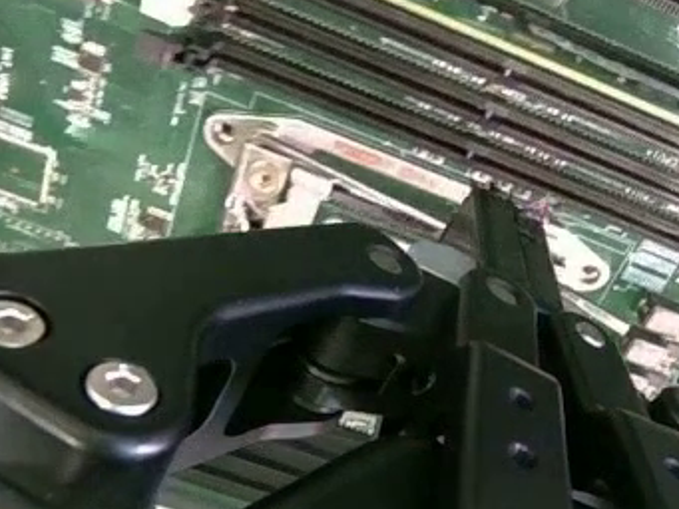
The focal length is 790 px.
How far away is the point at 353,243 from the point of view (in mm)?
113

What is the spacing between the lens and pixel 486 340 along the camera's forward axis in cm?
10.2

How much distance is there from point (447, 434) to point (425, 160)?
10.5 cm

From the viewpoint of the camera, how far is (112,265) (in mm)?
88

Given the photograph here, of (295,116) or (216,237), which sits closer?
(216,237)

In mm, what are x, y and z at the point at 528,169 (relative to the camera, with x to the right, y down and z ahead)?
(43, -19, 177)

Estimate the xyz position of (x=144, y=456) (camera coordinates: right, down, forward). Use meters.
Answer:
(-0.017, 0.018, 0.071)

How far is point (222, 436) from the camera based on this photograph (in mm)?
100

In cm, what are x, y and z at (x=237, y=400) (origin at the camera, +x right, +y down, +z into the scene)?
(-1.3, 1.9, 10.2)

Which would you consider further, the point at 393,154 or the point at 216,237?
the point at 393,154

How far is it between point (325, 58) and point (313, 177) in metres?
0.027

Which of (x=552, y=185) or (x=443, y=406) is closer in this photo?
(x=443, y=406)

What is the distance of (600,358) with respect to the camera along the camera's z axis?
11.4 cm

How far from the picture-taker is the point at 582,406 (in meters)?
0.101

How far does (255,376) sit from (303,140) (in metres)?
0.087

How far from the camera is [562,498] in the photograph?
76mm

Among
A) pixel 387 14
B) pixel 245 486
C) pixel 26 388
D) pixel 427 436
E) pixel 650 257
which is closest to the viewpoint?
pixel 26 388

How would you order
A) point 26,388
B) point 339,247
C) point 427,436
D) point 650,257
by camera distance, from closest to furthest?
point 26,388, point 427,436, point 339,247, point 650,257

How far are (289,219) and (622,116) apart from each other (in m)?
0.079

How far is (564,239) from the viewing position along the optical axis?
7.32 inches

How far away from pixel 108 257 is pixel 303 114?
0.101 meters

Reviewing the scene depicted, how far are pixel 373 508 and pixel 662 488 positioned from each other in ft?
0.107

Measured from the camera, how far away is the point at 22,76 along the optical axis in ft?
0.623
